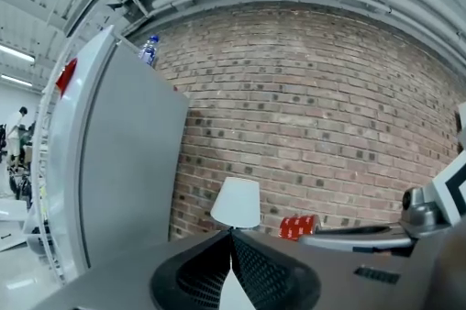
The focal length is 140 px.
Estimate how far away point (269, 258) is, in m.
0.061
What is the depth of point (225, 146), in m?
0.751
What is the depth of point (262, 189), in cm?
68.6
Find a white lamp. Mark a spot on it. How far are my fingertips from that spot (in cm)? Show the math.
Where the fingertips would meet: pixel (239, 227), depth ~ 11.0 cm
White lamp: pixel (236, 208), depth ~ 51.0 cm
Ahead = object depth - fingertip depth = 51.0 - 11.0 = 40.0 cm
Right of the fingertips ~ 1.4 cm
Down from the fingertips ~ 11.9 cm
Total distance = sqrt(ahead**2 + right**2 + down**2) = sqrt(40.0**2 + 1.4**2 + 11.9**2) = 41.8 cm
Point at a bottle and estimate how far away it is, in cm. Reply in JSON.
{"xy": [148, 54], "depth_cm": 47.5}
